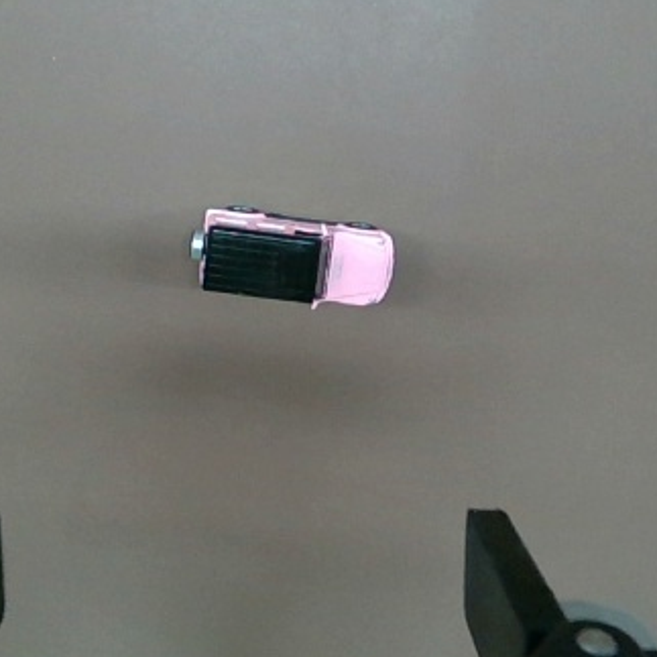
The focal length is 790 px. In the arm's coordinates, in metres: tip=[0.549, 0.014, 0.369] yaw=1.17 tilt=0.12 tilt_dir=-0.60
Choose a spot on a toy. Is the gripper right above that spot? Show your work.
Toy: at (249, 251)
Going straight down, the gripper lands at: (280, 219)
Error right in the picture ≈ -0.019 m
Error up in the picture ≈ -0.016 m
Picture right, in the arm's axes = (cos(yaw), sin(yaw)) = (cos(1.17), sin(1.17)) = (0.390, 0.921)
Picture up, in the arm's axes = (-sin(yaw), cos(yaw)) = (-0.921, 0.390)
Move = error right * picture right + error up * picture up = -0.019 * (0.390, 0.921) + (-0.016) * (-0.921, 0.390) = (0.007, -0.024) m
Goal = tip + move = (0.549, 0.014) + (0.007, -0.024) = (0.556, -0.010) m
Length of the move = sqrt(0.007^2 + (-0.024)^2) = 0.025 m
Lined up (within 0.02 m)? 0.025 >= 0.02, so no
